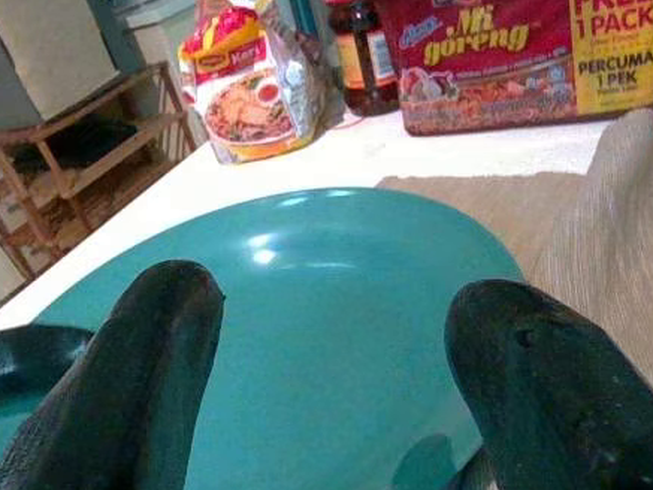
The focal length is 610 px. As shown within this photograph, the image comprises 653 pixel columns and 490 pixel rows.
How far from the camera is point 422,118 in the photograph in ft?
1.450

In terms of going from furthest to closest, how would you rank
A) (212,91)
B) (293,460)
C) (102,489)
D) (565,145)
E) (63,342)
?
(212,91) > (565,145) > (63,342) > (293,460) > (102,489)

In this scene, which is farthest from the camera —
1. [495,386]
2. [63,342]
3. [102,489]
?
[63,342]

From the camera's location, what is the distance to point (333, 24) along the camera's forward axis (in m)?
0.498

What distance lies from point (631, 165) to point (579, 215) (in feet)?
0.152

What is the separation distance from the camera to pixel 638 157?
30.2 cm

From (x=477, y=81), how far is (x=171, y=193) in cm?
25.4

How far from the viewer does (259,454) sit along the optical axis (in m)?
0.215

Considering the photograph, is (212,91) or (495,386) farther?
(212,91)

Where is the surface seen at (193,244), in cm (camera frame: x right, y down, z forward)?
(-7.2, -0.1, 32.4)

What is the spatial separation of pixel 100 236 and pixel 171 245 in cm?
16.2

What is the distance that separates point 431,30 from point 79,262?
29.4cm

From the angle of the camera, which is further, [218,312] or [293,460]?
[293,460]

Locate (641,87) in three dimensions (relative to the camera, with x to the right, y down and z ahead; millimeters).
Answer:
(188, -94, 372)

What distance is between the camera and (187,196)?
0.479 m

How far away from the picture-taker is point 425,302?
258 millimetres

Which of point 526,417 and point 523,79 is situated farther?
point 523,79

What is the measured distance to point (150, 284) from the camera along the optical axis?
0.087m

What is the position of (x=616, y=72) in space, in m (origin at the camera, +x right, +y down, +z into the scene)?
(0.173, -0.104, 0.372)

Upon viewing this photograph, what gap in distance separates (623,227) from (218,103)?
325 millimetres

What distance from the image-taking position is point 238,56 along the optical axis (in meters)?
0.473

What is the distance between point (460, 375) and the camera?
0.098m

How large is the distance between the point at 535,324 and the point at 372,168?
35.7 centimetres
